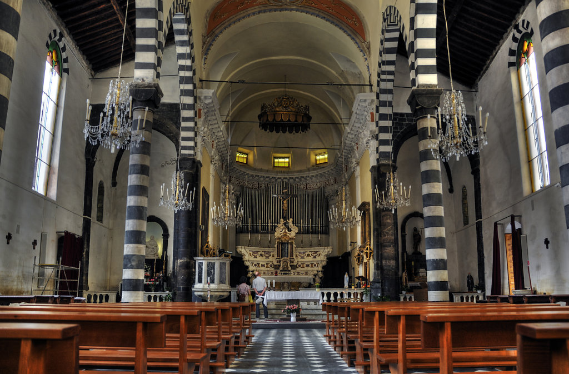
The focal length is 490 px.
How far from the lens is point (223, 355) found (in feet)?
19.1

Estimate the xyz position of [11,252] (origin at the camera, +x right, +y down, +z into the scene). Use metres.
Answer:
(-5.98, 1.43, 10.85)

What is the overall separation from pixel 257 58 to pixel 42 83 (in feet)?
31.6

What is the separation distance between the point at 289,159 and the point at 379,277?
13692 millimetres

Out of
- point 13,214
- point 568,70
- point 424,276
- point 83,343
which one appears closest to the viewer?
point 83,343

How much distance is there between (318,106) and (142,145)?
16.2 meters

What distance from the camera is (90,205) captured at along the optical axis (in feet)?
50.8

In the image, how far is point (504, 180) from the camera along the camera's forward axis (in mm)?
13703

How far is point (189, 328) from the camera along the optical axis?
500 cm

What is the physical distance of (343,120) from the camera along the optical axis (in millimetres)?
21500

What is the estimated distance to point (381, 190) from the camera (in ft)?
49.2

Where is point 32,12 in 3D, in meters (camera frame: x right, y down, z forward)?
(-5.86, -4.05, 11.50)

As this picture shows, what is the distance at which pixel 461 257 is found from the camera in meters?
17.8

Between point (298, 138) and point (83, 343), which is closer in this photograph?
point (83, 343)

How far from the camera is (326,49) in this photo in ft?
61.3

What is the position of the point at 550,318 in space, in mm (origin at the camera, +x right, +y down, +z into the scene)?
(1367, 676, 2539)

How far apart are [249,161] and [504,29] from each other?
1587 centimetres

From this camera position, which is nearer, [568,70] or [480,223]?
[568,70]

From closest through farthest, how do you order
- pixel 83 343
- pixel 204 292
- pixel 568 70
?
1. pixel 83 343
2. pixel 568 70
3. pixel 204 292

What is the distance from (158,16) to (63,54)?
4.93m

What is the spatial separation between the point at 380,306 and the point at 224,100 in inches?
667

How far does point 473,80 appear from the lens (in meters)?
15.7

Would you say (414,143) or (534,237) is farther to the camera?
(414,143)
